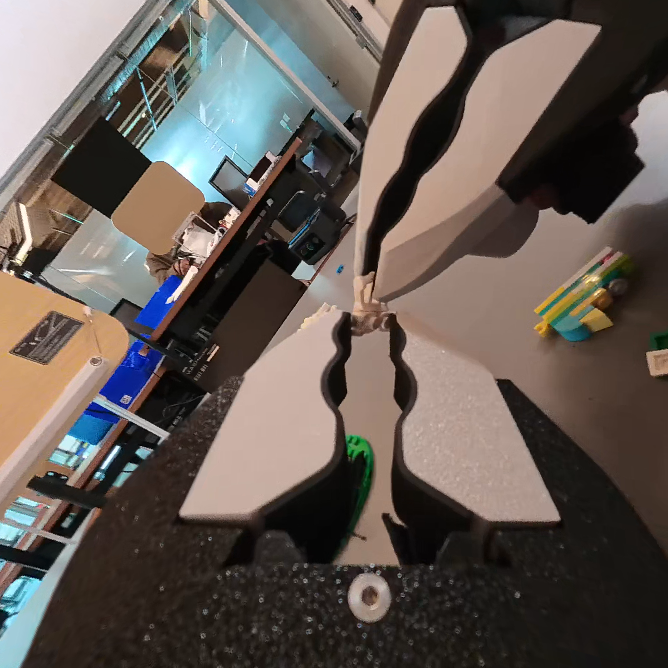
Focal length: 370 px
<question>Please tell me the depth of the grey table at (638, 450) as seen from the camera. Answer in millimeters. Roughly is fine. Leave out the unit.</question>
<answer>107</answer>
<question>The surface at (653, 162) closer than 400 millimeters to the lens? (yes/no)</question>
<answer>yes</answer>
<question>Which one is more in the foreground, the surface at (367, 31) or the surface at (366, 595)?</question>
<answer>surface at (366, 595)</answer>
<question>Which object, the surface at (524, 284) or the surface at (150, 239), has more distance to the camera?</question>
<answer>surface at (150, 239)</answer>
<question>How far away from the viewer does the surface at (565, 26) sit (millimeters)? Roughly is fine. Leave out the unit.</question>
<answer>90</answer>
